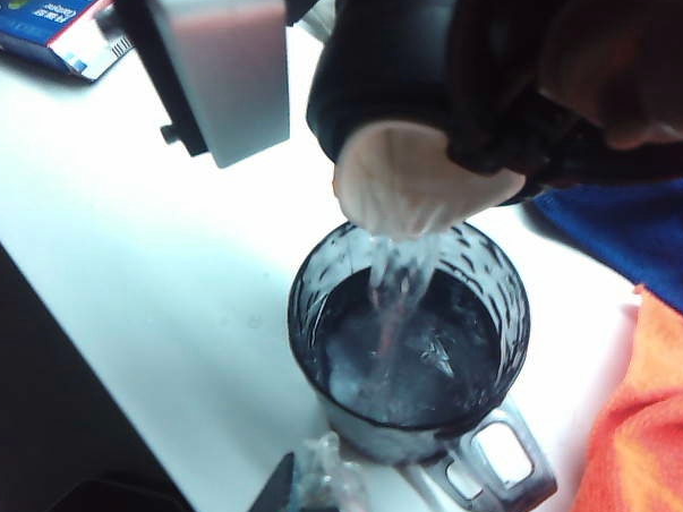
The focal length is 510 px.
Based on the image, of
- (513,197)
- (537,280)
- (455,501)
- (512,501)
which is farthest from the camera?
(537,280)

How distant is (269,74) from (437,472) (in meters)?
0.178

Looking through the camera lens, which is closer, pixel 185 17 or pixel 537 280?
pixel 185 17

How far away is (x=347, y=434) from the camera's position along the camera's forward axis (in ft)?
0.676

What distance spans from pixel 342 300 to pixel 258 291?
82 millimetres

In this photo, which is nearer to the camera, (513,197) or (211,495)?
(513,197)

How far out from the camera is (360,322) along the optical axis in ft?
0.713

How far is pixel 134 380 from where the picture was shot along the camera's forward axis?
10.12 inches

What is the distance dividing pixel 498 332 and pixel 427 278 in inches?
1.34

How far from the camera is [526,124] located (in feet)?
0.292

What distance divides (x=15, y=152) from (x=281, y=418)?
9.77 inches

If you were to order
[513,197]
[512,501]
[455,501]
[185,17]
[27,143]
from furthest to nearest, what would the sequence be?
[27,143] > [455,501] > [512,501] > [513,197] > [185,17]

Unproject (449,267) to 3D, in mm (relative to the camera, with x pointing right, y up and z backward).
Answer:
(42, -5, -200)

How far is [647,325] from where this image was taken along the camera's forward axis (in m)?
0.232

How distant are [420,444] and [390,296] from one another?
6.0cm

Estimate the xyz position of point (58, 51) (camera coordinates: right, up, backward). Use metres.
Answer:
(-0.185, 0.134, -0.341)

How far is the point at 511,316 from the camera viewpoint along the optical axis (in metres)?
0.170

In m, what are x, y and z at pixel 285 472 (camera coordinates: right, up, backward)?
(-0.009, -0.037, -0.088)

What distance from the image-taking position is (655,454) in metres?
0.205

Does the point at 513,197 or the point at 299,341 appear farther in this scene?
the point at 299,341

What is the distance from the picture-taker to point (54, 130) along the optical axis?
34.1 cm

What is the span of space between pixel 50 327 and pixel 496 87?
0.280 metres

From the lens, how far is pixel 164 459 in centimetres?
23.8
